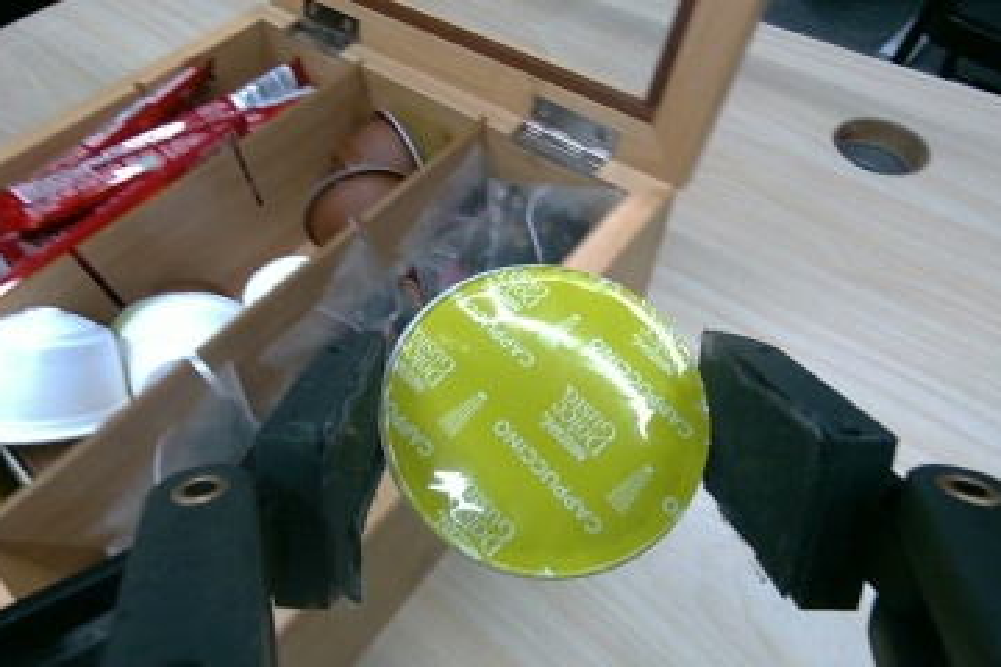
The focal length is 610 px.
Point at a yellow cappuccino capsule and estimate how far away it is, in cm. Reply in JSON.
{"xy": [543, 421], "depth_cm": 8.0}
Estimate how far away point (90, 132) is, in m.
0.25
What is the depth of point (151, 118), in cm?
25.1
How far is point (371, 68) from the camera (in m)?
0.26
